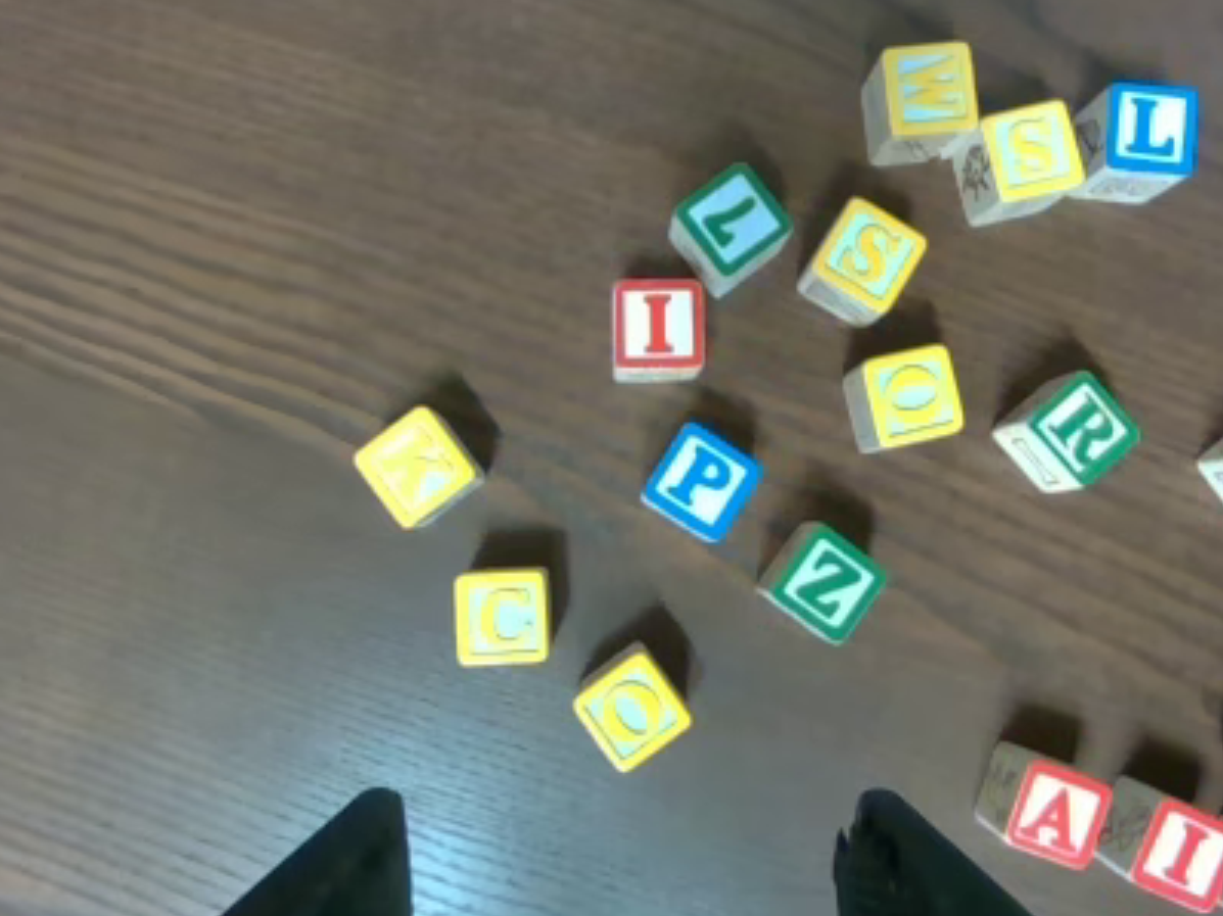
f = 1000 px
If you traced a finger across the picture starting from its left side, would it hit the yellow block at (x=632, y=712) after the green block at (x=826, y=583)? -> no
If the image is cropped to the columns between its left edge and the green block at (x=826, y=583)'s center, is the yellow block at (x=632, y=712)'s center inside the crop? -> yes
